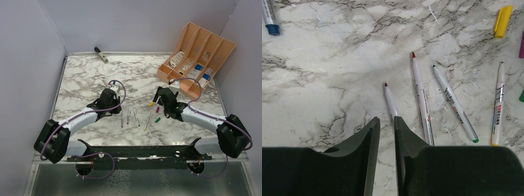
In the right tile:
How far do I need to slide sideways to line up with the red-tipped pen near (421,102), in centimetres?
4.1 centimetres to the right.
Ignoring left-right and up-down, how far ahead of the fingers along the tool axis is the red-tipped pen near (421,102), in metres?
0.042 metres.
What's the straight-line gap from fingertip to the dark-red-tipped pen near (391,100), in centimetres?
4.5 centimetres.
